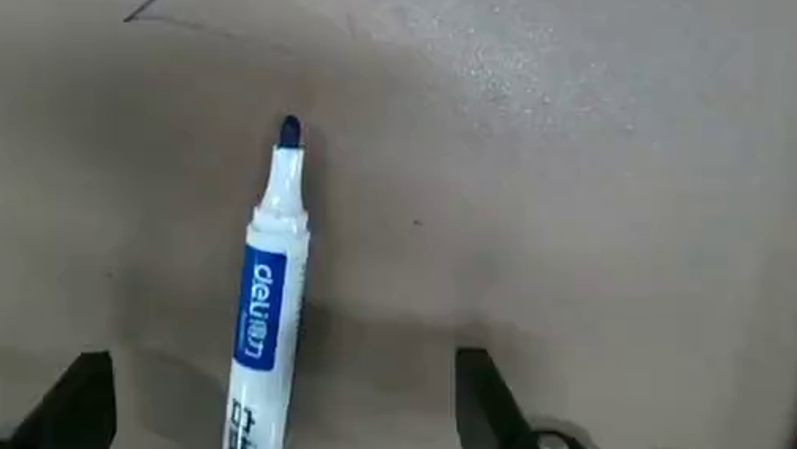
sideways offset the marker at (262, 300) vs gripper
Left by 0.005m
in gripper-cam coordinates, is the marker at (262, 300) an up move or a down move?
1. down
2. up
2.
